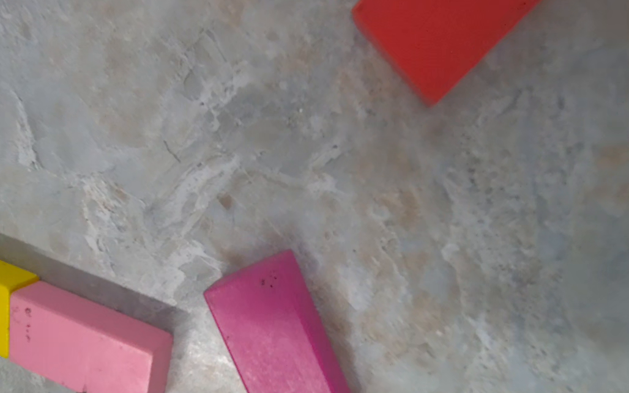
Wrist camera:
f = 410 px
Estimate the distance from the camera to pixel [183, 149].
Looking through the camera, pixel [183, 149] is about 13.8 centimetres away.
Estimate the distance from the camera to the tilted magenta block located at [281, 354].
Looking through the camera, the tilted magenta block located at [281, 354] is about 12.3 centimetres away.
Estimate the distance from the camera to pixel [199, 69].
Looking through the camera, pixel [199, 69] is about 13.5 centimetres away.
Estimate the distance from the camera to pixel [540, 137].
Looking through the camera, pixel [540, 137] is about 12.2 centimetres away.
Estimate the distance from the camera to pixel [339, 107].
Looking through the camera, pixel [339, 107] is about 12.9 centimetres away.
